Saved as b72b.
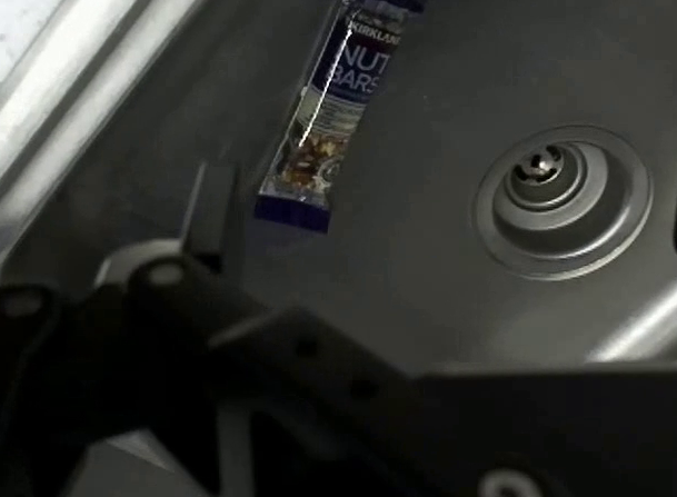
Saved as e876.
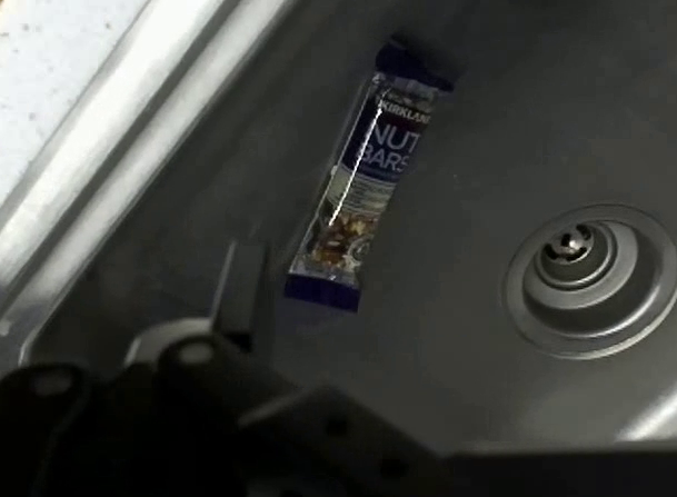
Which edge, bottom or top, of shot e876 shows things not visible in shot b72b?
top
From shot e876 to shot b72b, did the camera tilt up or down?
down
